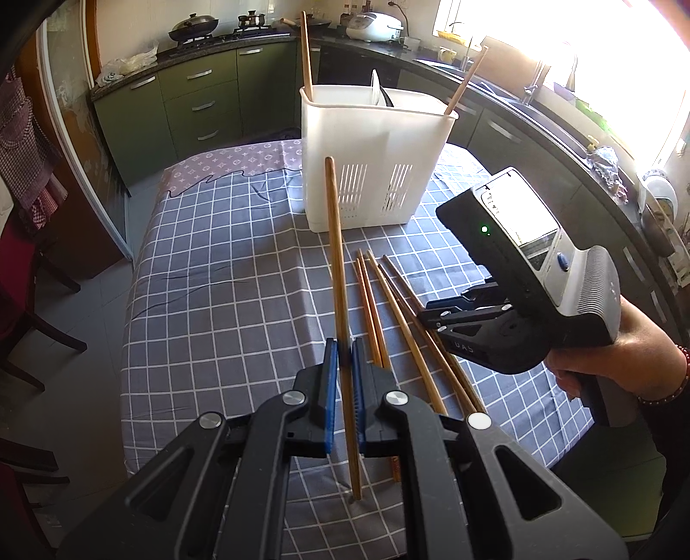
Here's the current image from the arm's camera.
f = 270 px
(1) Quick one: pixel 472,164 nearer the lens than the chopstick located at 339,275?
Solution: No.
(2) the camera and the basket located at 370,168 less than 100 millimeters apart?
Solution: No.
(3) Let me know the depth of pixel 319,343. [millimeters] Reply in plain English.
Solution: Around 236 millimeters.
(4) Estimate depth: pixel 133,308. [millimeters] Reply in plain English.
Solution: The camera is 227 millimeters from pixel 133,308.
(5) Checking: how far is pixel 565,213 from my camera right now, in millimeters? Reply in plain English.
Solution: Depth: 591 millimeters.
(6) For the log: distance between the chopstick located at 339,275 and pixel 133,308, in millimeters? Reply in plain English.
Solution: roughly 253 millimeters
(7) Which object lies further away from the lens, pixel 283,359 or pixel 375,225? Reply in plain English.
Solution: It would be pixel 375,225.
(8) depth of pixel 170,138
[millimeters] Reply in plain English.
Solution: 1194 millimeters.
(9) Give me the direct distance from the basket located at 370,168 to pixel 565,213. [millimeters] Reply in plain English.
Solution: That's roughly 763 millimeters.
